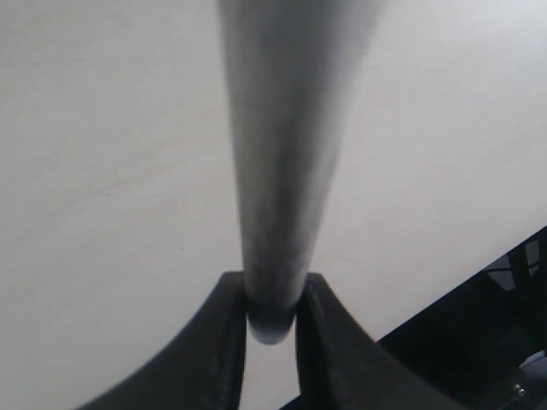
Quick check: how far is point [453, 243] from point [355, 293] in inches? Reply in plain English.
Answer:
Roughly 3.4 in in a straight line.
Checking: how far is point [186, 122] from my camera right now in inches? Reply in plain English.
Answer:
Point [186, 122] sits about 9.7 in away.
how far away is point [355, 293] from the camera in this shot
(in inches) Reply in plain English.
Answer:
It's roughly 12.4 in from the lens.
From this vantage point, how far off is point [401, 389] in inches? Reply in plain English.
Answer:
2.7 in.
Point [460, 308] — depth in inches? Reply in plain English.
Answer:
It's about 18.4 in away.
